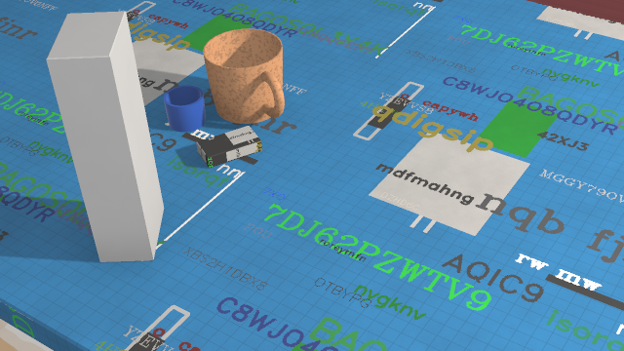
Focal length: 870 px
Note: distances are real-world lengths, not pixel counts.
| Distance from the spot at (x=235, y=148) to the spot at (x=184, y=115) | 7.2 centimeters |
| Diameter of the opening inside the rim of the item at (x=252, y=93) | 7.7 centimeters |
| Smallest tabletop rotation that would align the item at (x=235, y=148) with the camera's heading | 65 deg |
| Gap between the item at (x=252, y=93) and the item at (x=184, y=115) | 0.9 centimeters |
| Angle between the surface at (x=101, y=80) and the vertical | 0 deg |
